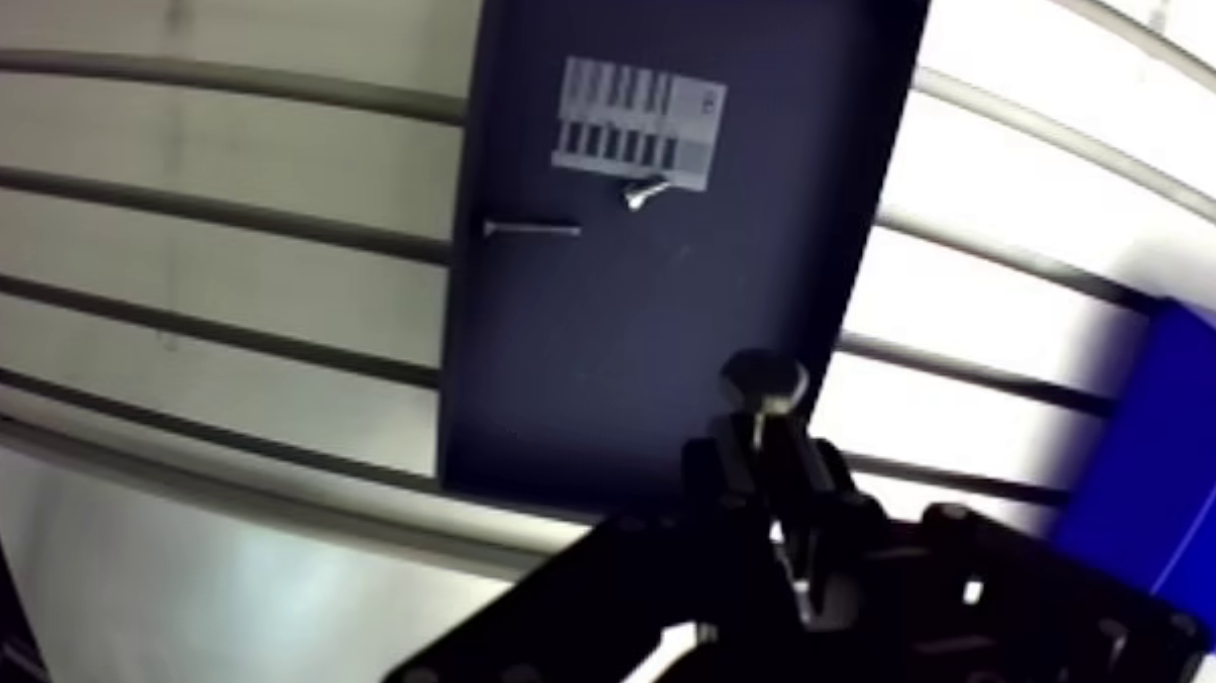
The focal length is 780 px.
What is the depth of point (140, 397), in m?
0.29
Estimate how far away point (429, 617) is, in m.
0.33
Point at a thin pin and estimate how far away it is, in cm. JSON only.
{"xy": [532, 229], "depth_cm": 24.6}
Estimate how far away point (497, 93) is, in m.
0.23
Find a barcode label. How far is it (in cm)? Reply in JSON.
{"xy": [639, 120], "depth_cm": 23.5}
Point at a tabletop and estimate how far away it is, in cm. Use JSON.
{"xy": [213, 207], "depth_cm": 25.6}
